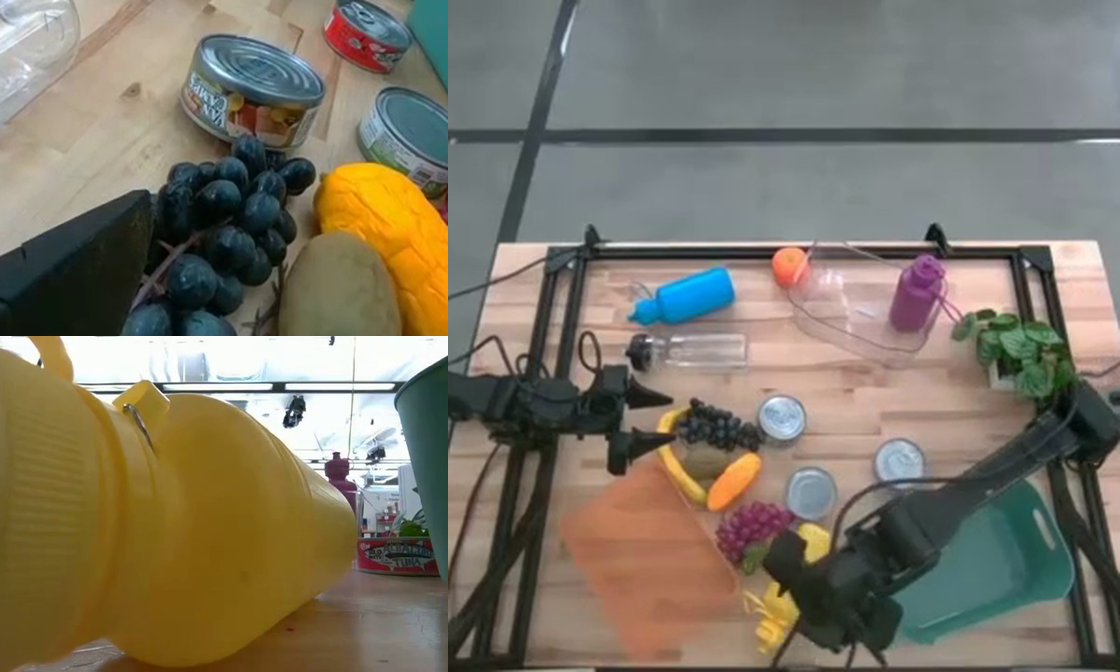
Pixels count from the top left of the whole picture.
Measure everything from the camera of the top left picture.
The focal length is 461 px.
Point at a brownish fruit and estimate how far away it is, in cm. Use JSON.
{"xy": [339, 301], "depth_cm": 17.6}
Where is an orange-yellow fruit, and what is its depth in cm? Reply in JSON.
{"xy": [417, 251], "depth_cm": 21.0}
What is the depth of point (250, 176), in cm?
22.8
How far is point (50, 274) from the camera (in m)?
0.066
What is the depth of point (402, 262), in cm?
21.1
